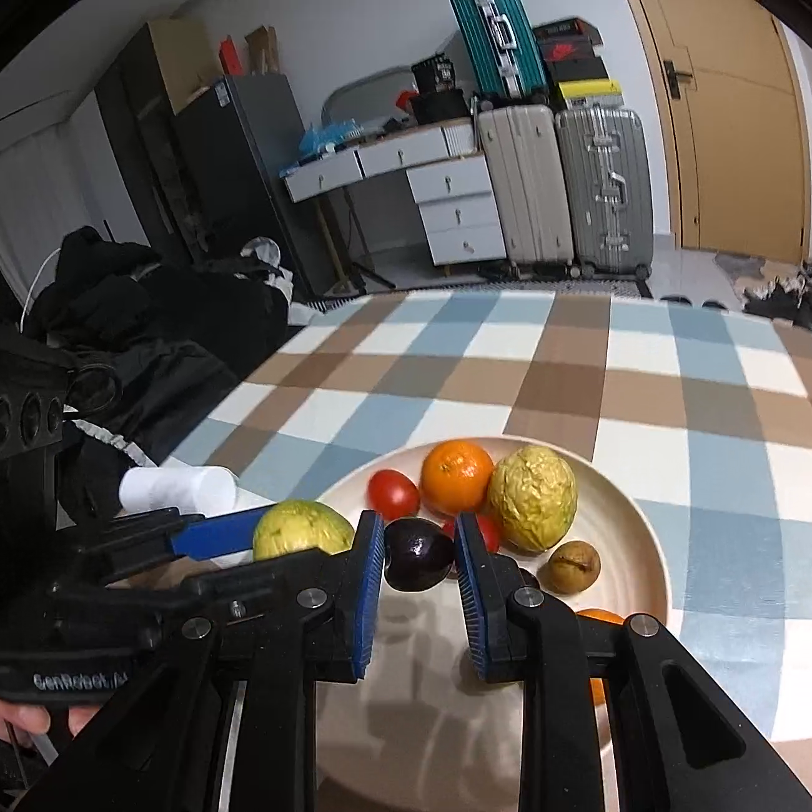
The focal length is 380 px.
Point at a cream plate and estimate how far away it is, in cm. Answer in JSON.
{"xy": [425, 737], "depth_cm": 14.2}
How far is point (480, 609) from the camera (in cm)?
7.5
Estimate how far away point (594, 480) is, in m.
0.197
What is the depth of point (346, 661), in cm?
6.3
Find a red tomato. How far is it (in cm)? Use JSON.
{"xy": [393, 495], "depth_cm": 22.6}
